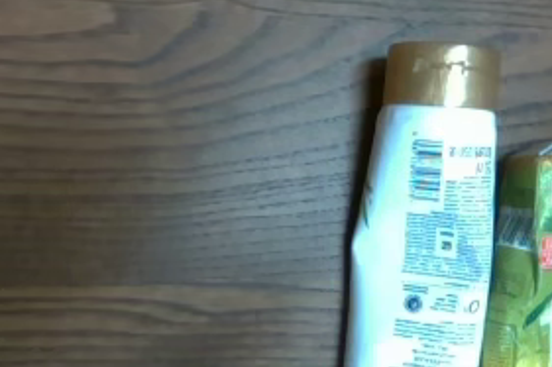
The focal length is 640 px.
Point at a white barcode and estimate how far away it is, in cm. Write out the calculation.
Location: (429, 148)
Endpoints: (424, 198), (428, 140)
Size in the image = √((428 - 424)² + (198 - 140)²) = 58 px
Actual size ≈ 2.4 cm
Depth = focal length · actual size / size in the image = 640 · 2.4 / 58 = 26.5 cm
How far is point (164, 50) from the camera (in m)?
0.276
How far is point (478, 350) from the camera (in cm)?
28.4
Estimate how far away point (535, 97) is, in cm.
30.5
